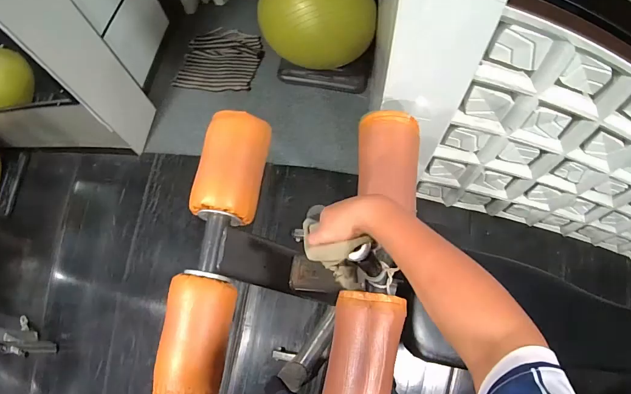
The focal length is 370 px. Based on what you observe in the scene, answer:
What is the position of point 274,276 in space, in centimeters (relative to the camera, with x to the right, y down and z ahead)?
(-8.0, 15.8, 72.6)

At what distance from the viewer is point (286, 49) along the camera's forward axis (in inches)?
56.67

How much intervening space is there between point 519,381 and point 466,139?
91.4 cm

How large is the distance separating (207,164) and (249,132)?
10.0 centimetres

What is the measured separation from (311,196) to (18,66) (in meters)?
1.650

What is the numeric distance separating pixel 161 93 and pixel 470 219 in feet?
5.171

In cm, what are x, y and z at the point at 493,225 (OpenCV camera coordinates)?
(78.3, 8.8, 150.2)

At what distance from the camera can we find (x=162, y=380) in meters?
0.543

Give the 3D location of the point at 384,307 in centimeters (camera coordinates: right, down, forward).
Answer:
(11.6, 17.6, 58.4)

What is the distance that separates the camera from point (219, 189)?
66.6 cm

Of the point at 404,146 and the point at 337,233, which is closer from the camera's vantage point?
the point at 337,233

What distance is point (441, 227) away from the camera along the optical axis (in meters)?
1.526

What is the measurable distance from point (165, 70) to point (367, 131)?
4.863 feet

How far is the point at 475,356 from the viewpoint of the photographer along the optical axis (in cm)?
31.7

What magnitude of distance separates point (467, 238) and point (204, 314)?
1.245 metres

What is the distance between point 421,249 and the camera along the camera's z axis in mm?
389

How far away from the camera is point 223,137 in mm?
695

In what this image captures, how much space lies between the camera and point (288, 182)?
156.8 cm

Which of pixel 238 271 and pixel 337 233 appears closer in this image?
pixel 337 233

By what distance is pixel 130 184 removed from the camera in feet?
5.103
